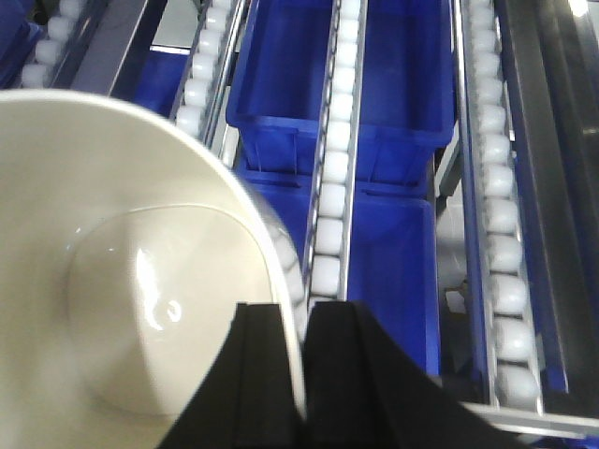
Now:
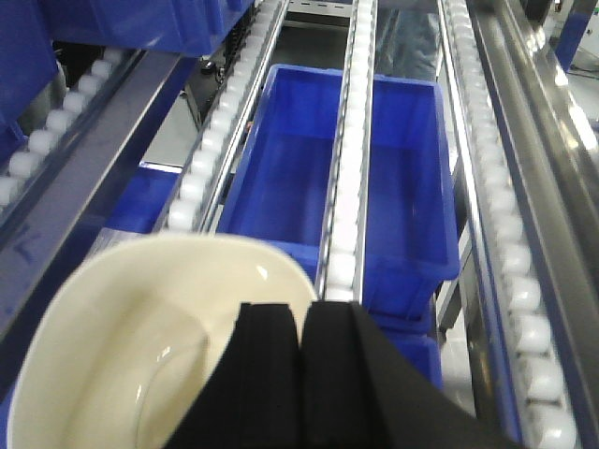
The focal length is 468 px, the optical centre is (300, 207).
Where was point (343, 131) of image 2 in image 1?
[340, 2]
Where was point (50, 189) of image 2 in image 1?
[78, 74]
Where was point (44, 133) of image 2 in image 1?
[60, 19]
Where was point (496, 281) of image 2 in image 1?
[473, 140]
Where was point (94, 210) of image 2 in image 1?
[119, 92]
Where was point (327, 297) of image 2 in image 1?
[326, 164]
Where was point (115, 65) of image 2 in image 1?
out of view
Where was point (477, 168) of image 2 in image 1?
[467, 34]
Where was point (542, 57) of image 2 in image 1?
out of view
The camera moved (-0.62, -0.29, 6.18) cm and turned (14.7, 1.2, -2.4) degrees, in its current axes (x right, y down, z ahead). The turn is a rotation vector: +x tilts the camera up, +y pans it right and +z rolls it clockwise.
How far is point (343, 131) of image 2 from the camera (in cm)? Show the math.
Match in image 1: (340, 2)
Lens distortion: small
With the camera's turn undone = (340, 2) rotated by (-14.7, -1.2, 2.4) degrees = (333, 135)
Shift in x = 333 - 343 = -10 px
Pixels from centre = 333 - 300 = 33 px
Depth = (focal length × move right - pixels from centre × move ahead) / shift = (468 × (-0.62) - 33 × 6.18) / (-10) = (-290.16 - 203.94) / (-10) = -494.1 / (-10) = 49.4 cm
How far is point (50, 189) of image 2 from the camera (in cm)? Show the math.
Match in image 1: (78, 74)
Lens distortion: small
With the camera's turn undone = (78, 74) rotated by (-14.7, -1.2, 2.4) degrees = (78, 188)
Shift in x = 78 - 50 = 28 px
Pixels from centre = 78 - 300 = -222 px
Depth = (focal length × move right - pixels from centre × move ahead) / shift = (468 × (-0.62) - (-222) × 6.18) / 28 = (-290.16 - (-1371.96)) / 28 = 1081.8 / 28 = 38.6 cm
